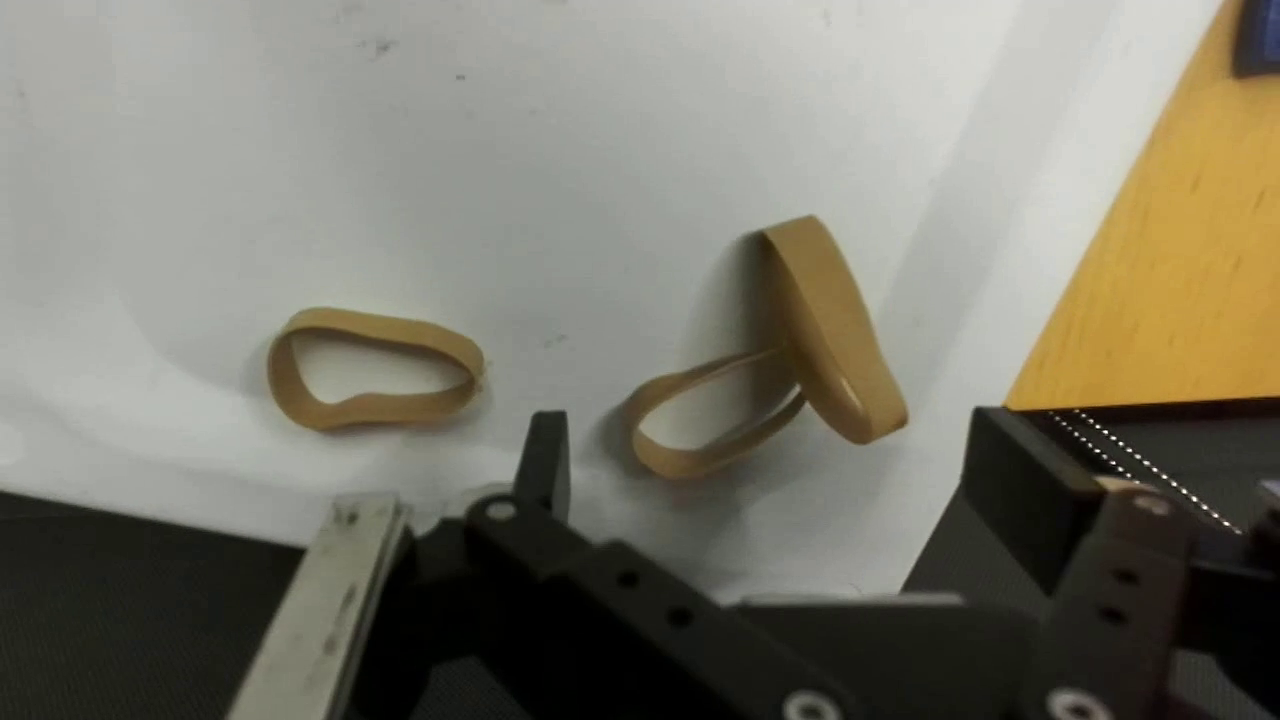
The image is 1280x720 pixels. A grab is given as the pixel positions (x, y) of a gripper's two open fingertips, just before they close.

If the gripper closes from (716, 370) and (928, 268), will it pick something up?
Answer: Yes

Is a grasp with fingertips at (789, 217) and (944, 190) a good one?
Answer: No

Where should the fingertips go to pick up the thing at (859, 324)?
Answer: [[741, 345], [898, 288]]

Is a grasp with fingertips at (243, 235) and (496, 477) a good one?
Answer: No

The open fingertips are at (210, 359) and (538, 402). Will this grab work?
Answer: Yes

